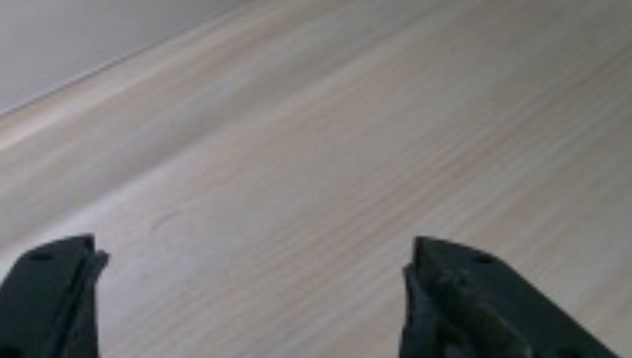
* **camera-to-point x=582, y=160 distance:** 8.6 inches
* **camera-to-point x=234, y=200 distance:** 7.0 inches
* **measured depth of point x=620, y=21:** 10.3 inches
